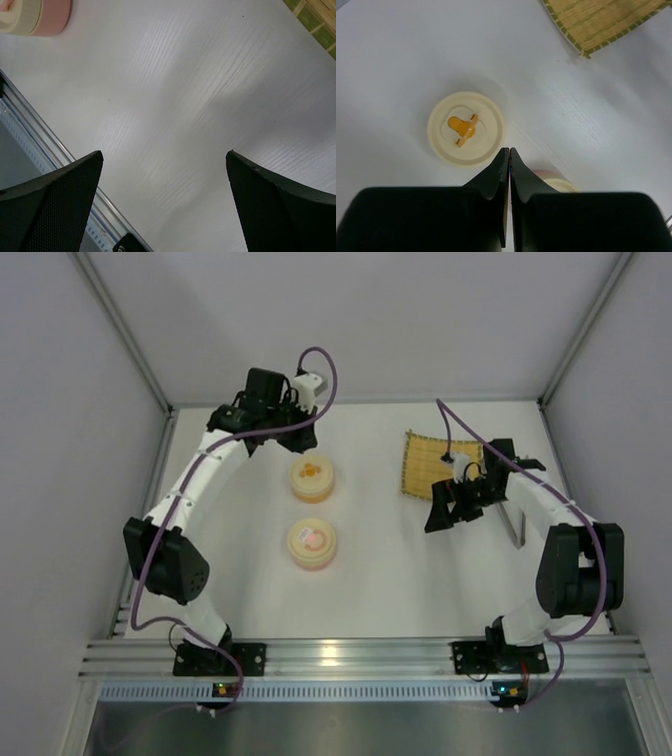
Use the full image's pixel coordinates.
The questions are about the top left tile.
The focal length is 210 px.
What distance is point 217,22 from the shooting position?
184 mm

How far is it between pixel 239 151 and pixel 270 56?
9.1 centimetres

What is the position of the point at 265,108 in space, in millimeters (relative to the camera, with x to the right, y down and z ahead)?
(87, -17, 182)

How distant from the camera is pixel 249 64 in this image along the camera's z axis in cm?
17.9

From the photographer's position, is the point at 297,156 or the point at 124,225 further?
the point at 124,225

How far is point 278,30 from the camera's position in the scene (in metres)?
0.161

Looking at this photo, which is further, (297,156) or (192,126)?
(192,126)

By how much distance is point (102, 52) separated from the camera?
0.268m

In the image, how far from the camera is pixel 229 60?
187 millimetres

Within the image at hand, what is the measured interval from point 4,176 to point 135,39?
608 millimetres

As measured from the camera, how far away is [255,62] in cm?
17.7

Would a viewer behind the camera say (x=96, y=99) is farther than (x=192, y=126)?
Yes

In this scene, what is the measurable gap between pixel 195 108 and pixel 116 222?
26.4 centimetres

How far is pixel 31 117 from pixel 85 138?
17.0 centimetres

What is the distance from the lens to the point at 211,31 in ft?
0.619

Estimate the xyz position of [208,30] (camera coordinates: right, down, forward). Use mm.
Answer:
(38, -90, 190)

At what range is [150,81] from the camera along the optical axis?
240 mm

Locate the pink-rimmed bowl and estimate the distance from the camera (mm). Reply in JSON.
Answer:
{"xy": [36, 15], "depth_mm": 247}
